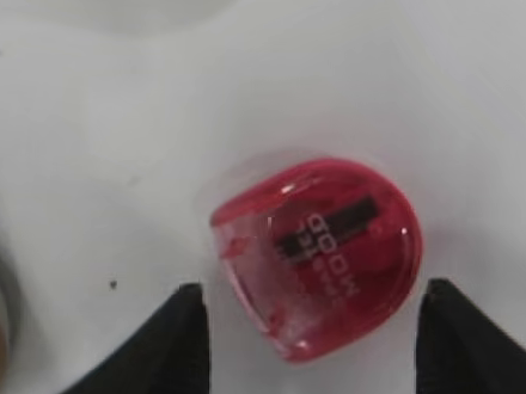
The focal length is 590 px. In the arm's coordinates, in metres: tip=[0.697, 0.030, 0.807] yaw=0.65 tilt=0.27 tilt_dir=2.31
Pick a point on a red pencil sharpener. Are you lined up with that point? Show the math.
Red pencil sharpener: pixel (319, 252)
Where the gripper would land: (309, 298)
Error right in the image ≈ 0.003 m
Error up in the image ≈ 0.010 m
Image right, in the arm's axes = (cos(yaw), sin(yaw)) = (cos(0.65), sin(0.65)) = (0.796, 0.605)
Image up, in the arm's axes = (-sin(yaw), cos(yaw)) = (-0.605, 0.796)
Move = error right × image right + error up × image up = 0.003 × (0.796, 0.605) + 0.010 × (-0.605, 0.796) = (-0.004, 0.010) m
New position = tip + move = (0.697, 0.030) + (-0.004, 0.010) = (0.693, 0.040) m
Distance to move = √((-0.004)² + 0.010²) = 0.011 m
Lined up (within 0.02 m)? 0.011 < 0.02, so yes
